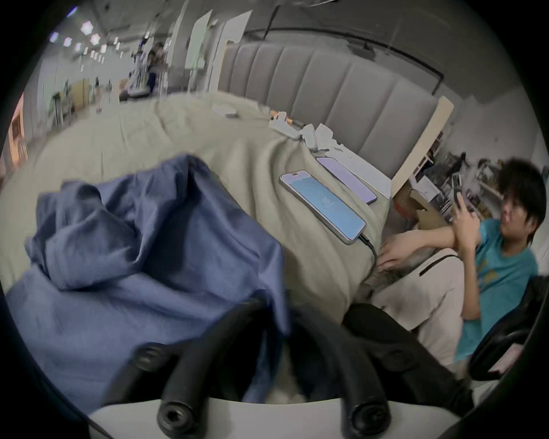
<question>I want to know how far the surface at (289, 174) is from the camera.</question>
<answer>Its depth is about 25.2cm.</answer>
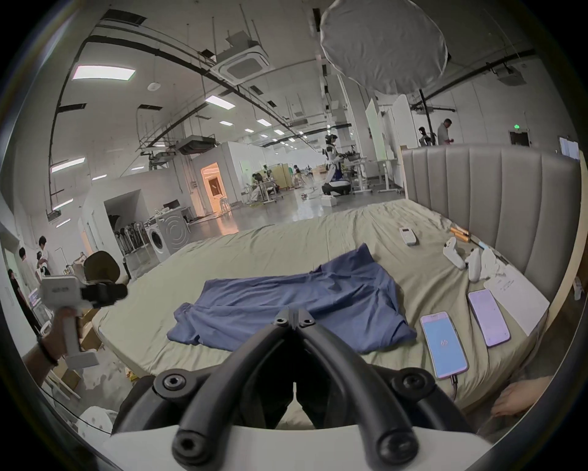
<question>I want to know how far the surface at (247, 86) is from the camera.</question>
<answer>Its depth is about 529.2cm.</answer>
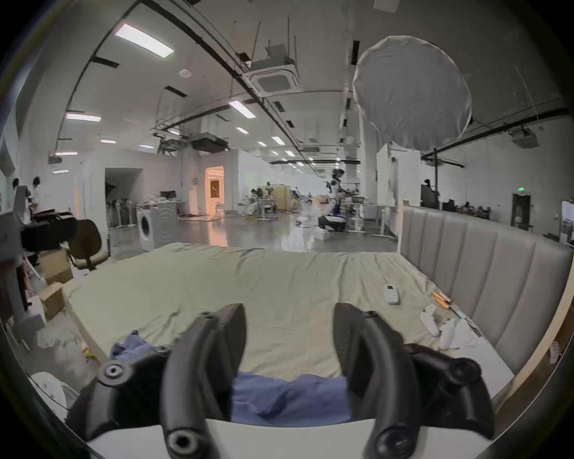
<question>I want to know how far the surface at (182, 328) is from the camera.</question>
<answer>Its depth is about 43.8cm.</answer>
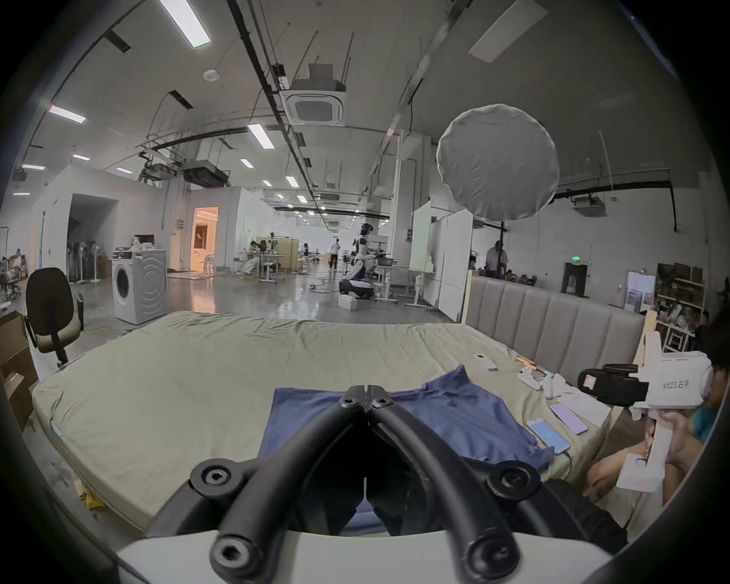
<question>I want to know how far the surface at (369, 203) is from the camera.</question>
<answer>Its depth is about 754.8cm.</answer>
